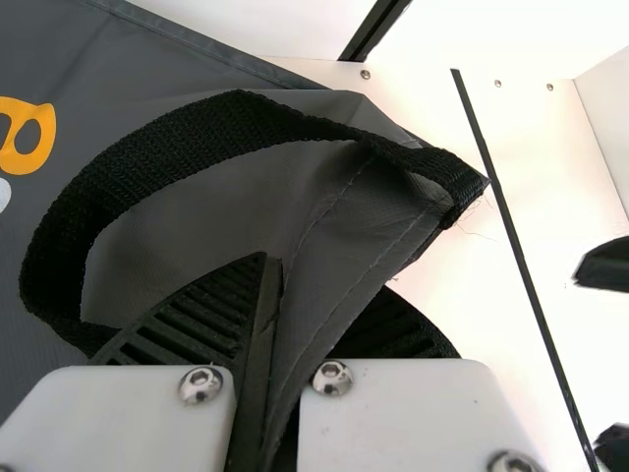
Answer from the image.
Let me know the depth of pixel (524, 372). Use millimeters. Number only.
468
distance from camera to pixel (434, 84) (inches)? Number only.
21.3
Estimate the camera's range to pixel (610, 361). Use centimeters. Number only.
53.8
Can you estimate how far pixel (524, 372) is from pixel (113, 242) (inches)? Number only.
18.8
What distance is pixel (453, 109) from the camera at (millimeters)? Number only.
543
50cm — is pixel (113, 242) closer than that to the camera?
Yes.
